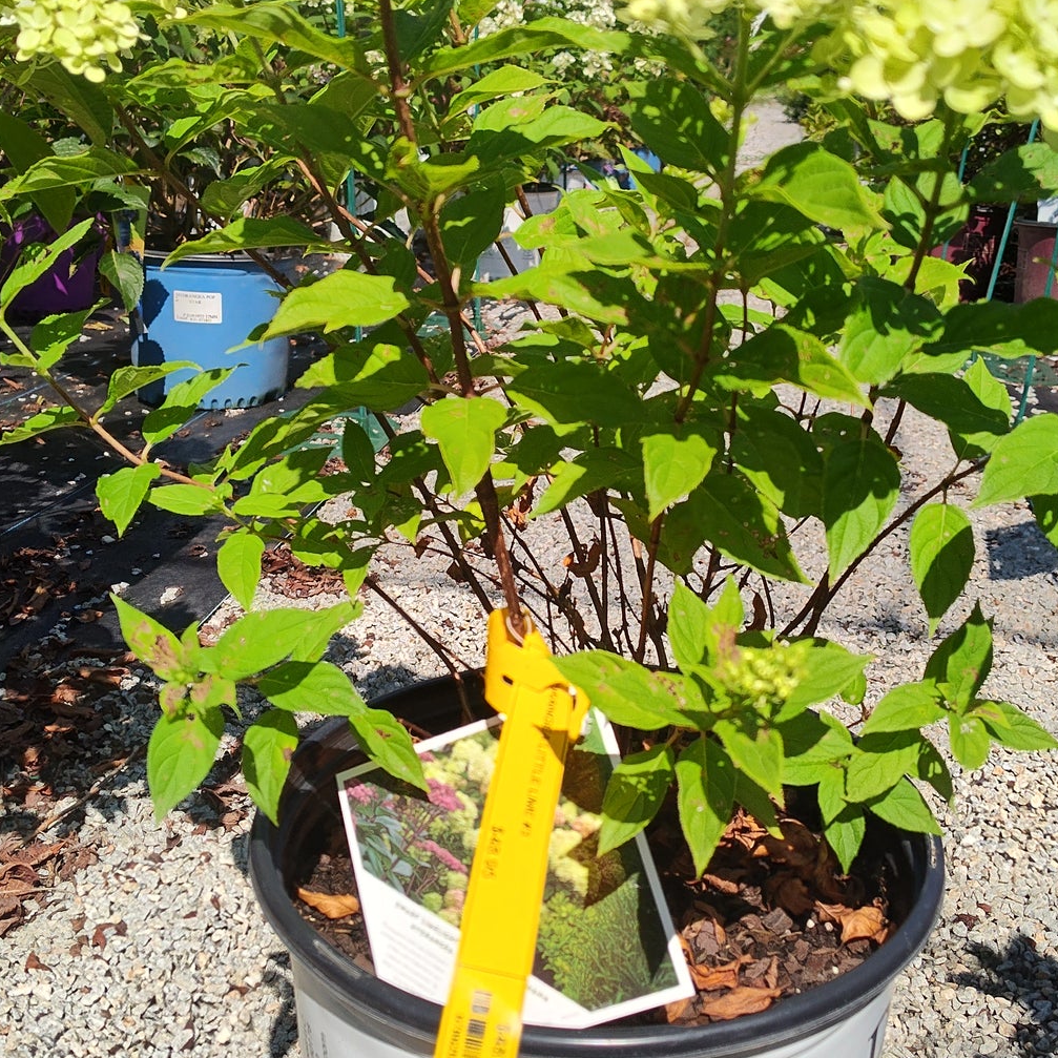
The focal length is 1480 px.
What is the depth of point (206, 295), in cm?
184.9
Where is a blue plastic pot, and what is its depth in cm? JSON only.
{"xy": [210, 329], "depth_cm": 187.9}
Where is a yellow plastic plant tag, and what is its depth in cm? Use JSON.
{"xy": [501, 893], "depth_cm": 53.7}
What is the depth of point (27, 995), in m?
0.883
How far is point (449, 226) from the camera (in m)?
0.536
